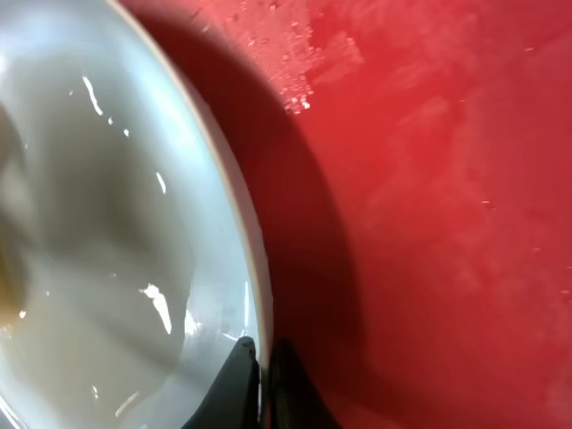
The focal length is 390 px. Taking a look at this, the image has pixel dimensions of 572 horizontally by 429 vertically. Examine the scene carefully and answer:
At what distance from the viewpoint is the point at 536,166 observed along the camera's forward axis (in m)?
0.075

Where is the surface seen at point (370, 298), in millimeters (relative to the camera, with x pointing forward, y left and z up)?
(90, -19, -19)

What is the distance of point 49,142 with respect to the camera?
0.389ft

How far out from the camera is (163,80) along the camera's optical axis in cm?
9.9

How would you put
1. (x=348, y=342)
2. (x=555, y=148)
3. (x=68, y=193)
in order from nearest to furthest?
(x=555, y=148), (x=348, y=342), (x=68, y=193)

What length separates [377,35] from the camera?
3.23 inches

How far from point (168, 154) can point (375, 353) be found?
0.236 ft

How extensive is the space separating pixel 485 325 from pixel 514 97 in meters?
0.046

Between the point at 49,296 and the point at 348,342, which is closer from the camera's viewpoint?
the point at 348,342

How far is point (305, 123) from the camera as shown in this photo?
9.1cm

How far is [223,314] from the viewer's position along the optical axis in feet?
0.333

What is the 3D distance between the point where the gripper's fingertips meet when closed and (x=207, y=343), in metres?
0.020

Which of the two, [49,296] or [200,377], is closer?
[200,377]

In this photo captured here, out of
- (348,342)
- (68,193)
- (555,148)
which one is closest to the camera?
(555,148)

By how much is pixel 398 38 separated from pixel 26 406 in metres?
0.179

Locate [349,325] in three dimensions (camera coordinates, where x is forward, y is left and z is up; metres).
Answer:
(0.093, -0.015, -0.027)

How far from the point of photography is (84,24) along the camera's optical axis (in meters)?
0.106

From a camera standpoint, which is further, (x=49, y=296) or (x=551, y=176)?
(x=49, y=296)

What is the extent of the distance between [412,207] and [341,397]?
5.0cm

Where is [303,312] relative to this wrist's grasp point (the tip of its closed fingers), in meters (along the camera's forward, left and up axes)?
(0.003, -0.010, 0.010)

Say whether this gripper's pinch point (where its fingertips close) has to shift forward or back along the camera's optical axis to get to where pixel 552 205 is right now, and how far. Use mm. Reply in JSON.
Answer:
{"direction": "back", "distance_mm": 20}

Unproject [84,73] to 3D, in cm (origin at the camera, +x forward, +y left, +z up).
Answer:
(10.9, 5.9, 4.1)

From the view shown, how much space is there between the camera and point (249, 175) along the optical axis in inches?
3.86

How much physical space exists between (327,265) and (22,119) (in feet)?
0.360

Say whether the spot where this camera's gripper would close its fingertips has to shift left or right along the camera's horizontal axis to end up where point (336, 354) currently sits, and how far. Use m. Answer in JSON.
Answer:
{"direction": "right", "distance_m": 0.018}

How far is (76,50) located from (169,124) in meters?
0.039

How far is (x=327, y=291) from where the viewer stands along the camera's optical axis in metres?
0.094
